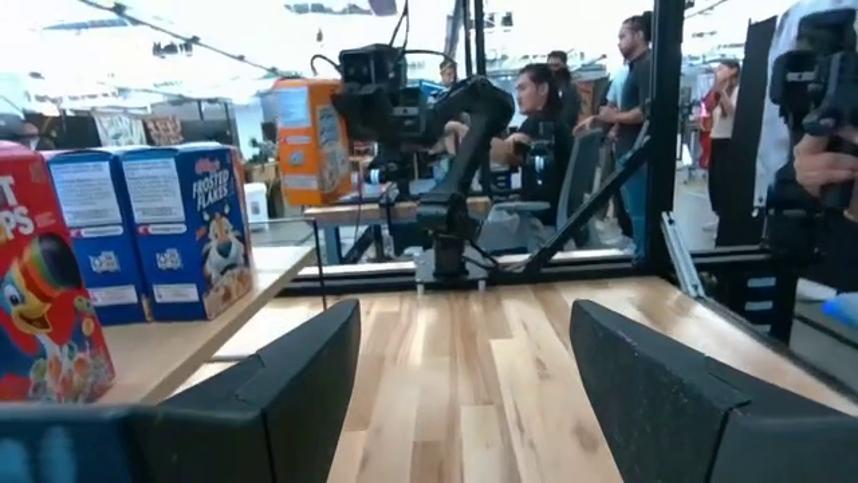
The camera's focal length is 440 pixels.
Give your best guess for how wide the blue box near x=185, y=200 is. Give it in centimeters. 8.0
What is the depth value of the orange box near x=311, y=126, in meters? 0.418
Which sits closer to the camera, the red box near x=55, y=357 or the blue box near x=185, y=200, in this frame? red box
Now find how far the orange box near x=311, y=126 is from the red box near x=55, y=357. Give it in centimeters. 28.3
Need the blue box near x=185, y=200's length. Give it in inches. 4.8
